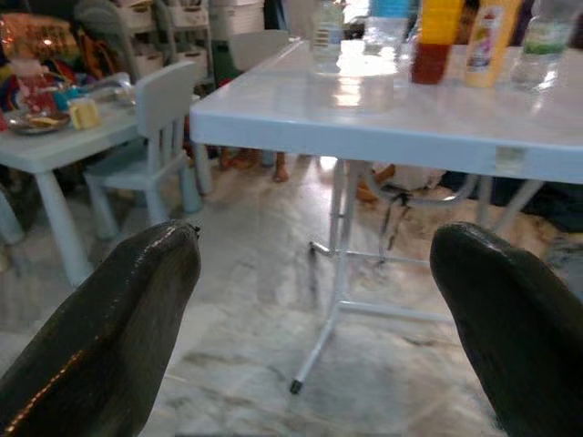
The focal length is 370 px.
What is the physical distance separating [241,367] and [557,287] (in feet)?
3.365

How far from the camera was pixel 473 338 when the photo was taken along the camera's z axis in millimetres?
83

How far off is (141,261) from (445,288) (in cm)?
7.4

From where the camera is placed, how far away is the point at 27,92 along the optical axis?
47.26 inches

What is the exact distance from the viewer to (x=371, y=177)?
0.951m

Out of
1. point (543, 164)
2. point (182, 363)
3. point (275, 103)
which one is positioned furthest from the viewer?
point (182, 363)

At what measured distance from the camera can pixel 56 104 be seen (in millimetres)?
1253

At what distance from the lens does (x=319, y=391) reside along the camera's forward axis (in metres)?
0.949

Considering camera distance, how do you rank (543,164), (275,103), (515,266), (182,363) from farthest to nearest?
(182,363) > (275,103) > (543,164) > (515,266)

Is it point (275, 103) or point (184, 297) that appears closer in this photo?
point (184, 297)

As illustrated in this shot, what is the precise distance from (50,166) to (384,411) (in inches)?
43.45

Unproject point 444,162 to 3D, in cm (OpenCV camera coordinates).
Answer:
(17.9, -6.7, 44.3)

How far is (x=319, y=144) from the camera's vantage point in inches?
18.24

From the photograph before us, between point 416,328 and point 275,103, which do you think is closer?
point 275,103

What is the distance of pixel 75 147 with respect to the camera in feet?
3.515

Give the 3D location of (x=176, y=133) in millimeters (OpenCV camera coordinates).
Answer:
(-424, -302, 1312)

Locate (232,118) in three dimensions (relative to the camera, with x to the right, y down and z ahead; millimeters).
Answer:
(-80, -127, 472)

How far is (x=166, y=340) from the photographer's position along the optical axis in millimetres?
78

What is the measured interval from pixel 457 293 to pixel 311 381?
38.24 inches

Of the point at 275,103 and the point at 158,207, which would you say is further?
the point at 158,207

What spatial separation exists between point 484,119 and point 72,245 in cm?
117.7

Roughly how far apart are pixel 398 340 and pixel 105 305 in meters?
1.129

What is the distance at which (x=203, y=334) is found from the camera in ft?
3.518
